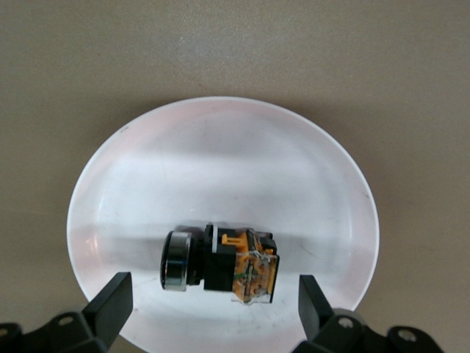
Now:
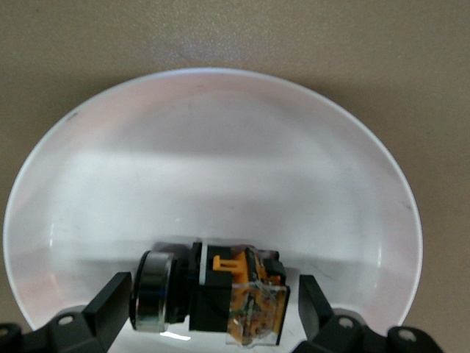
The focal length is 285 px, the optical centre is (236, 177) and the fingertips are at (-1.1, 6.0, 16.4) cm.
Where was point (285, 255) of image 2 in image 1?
[277, 235]
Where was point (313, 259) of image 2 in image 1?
[299, 238]
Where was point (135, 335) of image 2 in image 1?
[163, 294]
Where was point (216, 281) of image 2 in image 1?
[225, 251]
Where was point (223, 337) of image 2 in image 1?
[229, 295]
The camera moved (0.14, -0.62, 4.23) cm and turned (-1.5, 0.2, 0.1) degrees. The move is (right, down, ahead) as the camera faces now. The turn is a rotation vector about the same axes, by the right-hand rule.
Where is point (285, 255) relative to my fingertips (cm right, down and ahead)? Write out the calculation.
In image 1: (277, 235)
Lens distortion: small
Corrected for the turn = (277, 235) rotated by (1.5, -0.2, -0.1) degrees = (276, 227)
Disparity in y = 227 - 255 = -28 px
Pixels from centre = 227 - 177 = 50 px
Depth = (focal length * move down - pixels from centre * move ahead) / disparity = (285 * (-0.62) - 50 * 4.23) / (-28) = (-176.7 - 211.5) / (-28) = -388.2 / (-28) = 13.9 cm
Right of the camera = (x - centre x) * depth / focal length = (285 - 236) * 13.9 / 285 = 2.4 cm
Down from the camera = (y - centre y) * depth / focal length = (255 - 177) * 13.9 / 285 = 3.8 cm
From the fingertips = (right, down, depth) - fingertips = (2.4, 3.8, 13.9) - (-1.1, 6.0, 16.4) = (3.5, -2.2, -2.5) cm
If I closed now, would that point be between the fingertips? no
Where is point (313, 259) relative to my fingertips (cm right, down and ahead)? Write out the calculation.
In image 1: (299, 238)
Lens distortion: small
Corrected for the turn = (299, 238) rotated by (1.5, -0.2, -0.1) degrees = (298, 230)
Disparity in y = 230 - 259 = -29 px
Pixels from centre = 230 - 177 = 53 px
Depth = (focal length * move down - pixels from centre * move ahead) / disparity = (285 * (-0.62) - 53 * 4.23) / (-29) = (-176.7 - 224.19) / (-29) = -400.89 / (-29) = 13.8 cm
Right of the camera = (x - centre x) * depth / focal length = (313 - 236) * 13.8 / 285 = 3.7 cm
Down from the camera = (y - centre y) * depth / focal length = (259 - 177) * 13.8 / 285 = 4.0 cm
From the fingertips = (right, down, depth) - fingertips = (3.7, 4.0, 13.8) - (-1.1, 6.0, 16.4) = (4.8, -2.0, -2.6) cm
If I closed now, would that point be between the fingertips? no
